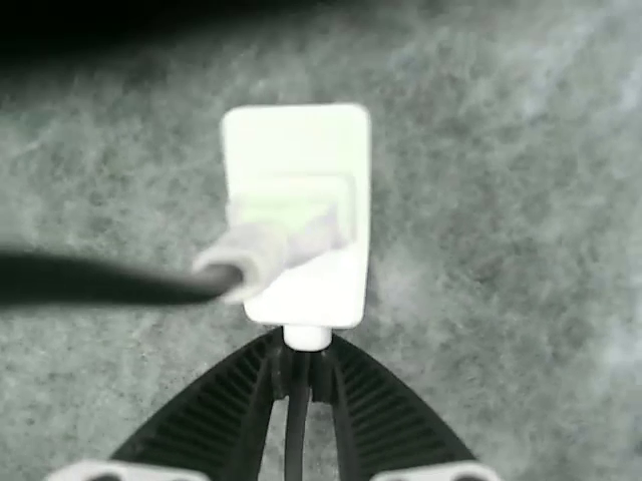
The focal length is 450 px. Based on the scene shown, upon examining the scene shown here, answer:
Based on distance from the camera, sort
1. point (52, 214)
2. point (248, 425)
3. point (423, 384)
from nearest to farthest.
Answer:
point (248, 425), point (52, 214), point (423, 384)

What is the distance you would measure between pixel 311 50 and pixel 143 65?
1.44 inches

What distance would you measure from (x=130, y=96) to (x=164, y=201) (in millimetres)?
25

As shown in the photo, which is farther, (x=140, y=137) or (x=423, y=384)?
(x=423, y=384)

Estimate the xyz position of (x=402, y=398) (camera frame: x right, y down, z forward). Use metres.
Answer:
(0.015, 0.033, 0.095)

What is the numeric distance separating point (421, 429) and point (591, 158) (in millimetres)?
77

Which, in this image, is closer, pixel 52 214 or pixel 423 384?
pixel 52 214

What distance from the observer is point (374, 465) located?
0.079 metres

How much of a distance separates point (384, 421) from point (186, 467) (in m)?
0.037

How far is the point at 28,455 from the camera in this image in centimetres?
14.3

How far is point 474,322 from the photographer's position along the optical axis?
13.0 centimetres

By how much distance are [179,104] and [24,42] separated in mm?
34

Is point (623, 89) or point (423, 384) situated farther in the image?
point (423, 384)

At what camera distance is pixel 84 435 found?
0.462ft

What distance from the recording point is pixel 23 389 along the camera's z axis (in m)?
0.133

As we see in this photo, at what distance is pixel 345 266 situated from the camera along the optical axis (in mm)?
100

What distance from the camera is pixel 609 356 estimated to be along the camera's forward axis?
13.7 cm

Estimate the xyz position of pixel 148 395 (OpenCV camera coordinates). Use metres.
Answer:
(-0.054, 0.046, 0.135)

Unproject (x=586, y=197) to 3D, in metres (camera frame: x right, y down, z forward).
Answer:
(0.065, -0.011, 0.116)

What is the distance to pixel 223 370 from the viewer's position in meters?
0.099

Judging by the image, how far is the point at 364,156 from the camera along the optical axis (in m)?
0.093

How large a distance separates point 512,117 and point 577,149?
19mm

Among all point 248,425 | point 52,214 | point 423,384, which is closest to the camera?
point 248,425
